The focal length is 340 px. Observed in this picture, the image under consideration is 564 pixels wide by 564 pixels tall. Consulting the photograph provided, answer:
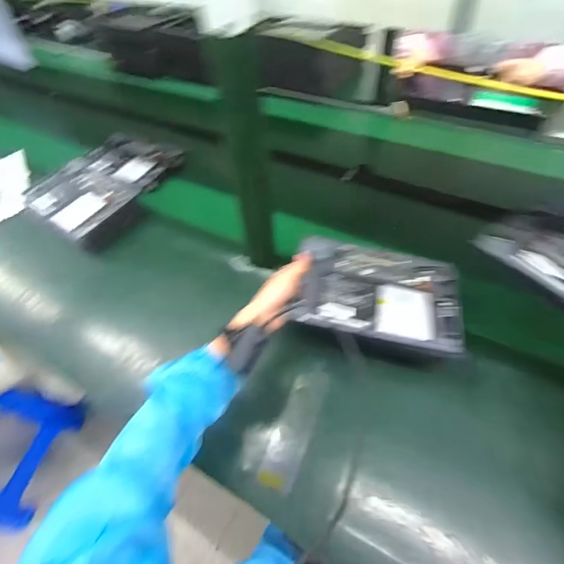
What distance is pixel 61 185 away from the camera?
2.711ft

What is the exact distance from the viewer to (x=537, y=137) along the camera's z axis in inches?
41.52

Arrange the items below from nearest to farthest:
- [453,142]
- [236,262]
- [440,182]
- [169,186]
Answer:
[236,262] < [169,186] < [440,182] < [453,142]

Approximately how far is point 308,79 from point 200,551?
1637mm

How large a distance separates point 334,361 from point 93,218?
1.963 feet

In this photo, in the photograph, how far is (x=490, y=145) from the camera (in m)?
1.175

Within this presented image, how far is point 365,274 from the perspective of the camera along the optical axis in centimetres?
56.1

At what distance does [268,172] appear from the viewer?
96.0cm

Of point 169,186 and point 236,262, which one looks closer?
point 236,262

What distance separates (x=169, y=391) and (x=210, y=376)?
2.00 inches

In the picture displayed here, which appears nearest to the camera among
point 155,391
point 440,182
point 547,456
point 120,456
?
point 120,456

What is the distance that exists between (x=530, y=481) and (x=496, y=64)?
3.680 feet

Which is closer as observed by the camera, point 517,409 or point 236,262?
point 517,409

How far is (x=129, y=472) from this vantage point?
362 mm

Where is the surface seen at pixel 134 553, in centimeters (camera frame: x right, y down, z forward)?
(-12.2, 22.5, 28.4)

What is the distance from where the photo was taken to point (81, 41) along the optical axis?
1562 millimetres

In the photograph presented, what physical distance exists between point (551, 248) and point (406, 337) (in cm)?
22.7

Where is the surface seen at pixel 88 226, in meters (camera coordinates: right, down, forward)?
(-0.421, -0.119, 0.746)

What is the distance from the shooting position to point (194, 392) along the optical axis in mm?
417

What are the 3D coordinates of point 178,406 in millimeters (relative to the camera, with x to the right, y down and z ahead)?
(-123, 149, 411)

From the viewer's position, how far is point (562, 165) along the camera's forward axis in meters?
1.051

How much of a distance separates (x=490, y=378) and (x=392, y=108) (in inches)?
32.30

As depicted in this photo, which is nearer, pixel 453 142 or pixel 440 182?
pixel 440 182
